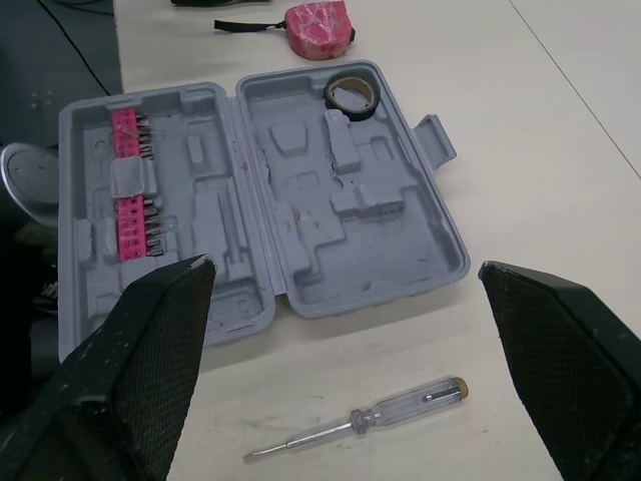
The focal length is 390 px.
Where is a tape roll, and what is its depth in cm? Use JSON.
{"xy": [357, 84], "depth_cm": 32.1}
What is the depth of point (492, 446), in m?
0.23
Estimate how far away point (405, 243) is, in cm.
27.1
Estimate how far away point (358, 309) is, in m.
0.23
